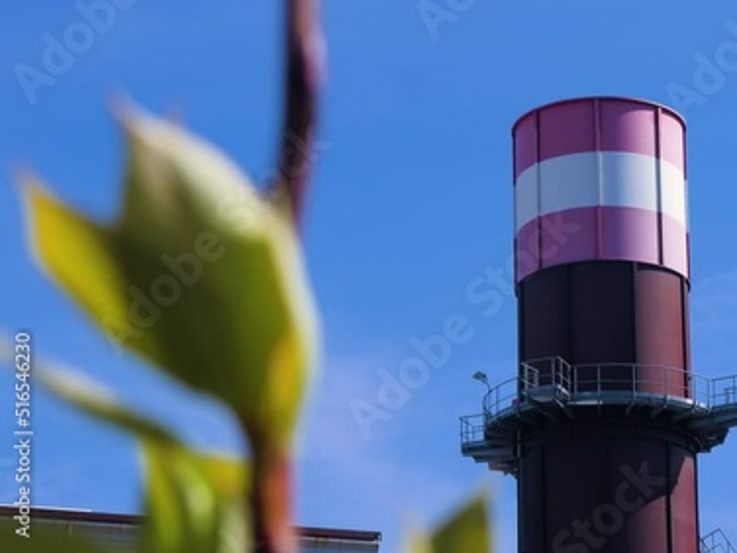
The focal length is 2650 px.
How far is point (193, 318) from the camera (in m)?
0.34
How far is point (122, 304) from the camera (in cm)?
33.9
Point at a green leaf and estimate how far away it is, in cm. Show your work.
Location: (191, 275)
Edge pixels: (30, 177), (300, 404)
Size in pixels = √((300 - 30)² + (404 - 177)²) = 353 px
True size ≈ 4.5 cm
Depth = focal length · true size / size in pixels = 2650 · 4.5 / 353 = 33.8 cm
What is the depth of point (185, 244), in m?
0.33
